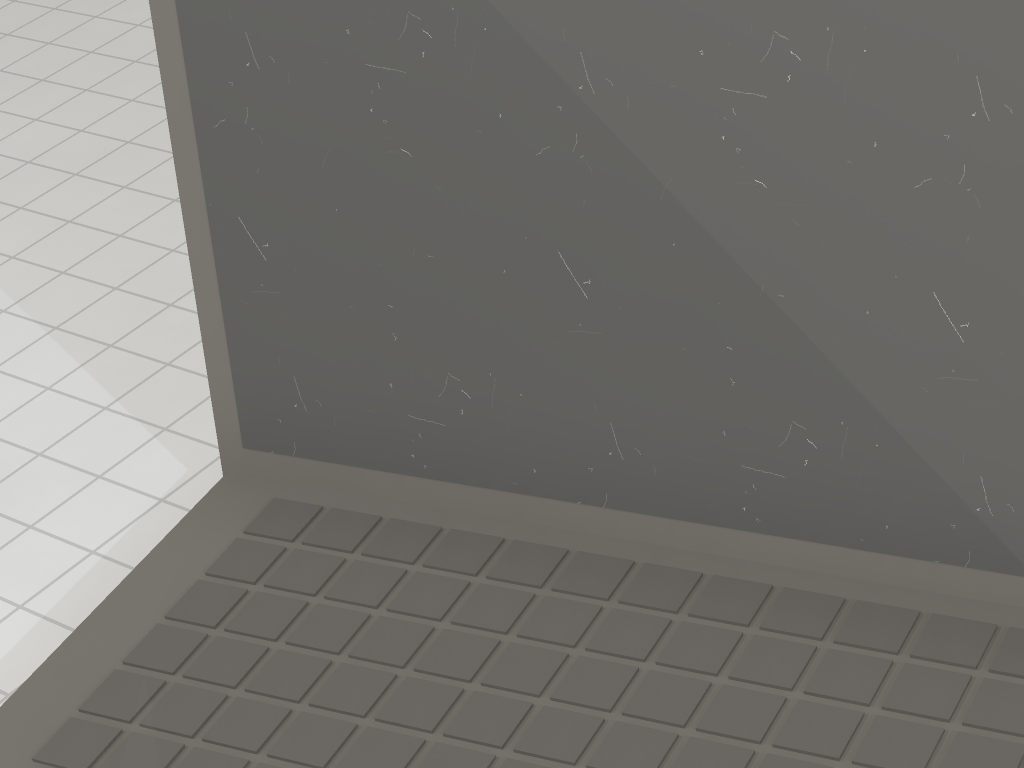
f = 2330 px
I want to know how far the spot at pixel 721,496 is from the spot at pixel 183,587.
(A) 1.8 centimeters
(B) 14.6 centimeters
(C) 7.3 centimeters
(D) 3.7 centimeters
B
Tell me the distance from the viewpoint to the spot at pixel 653,764.
(A) 52.6 centimeters
(B) 33.3 centimeters
A
Work out how far the spot at pixel 721,496 is from the camera's viewpoint.
(A) 16.8 centimeters
(B) 31.2 centimeters
(C) 108.1 centimeters
(D) 58.1 centimeters
D
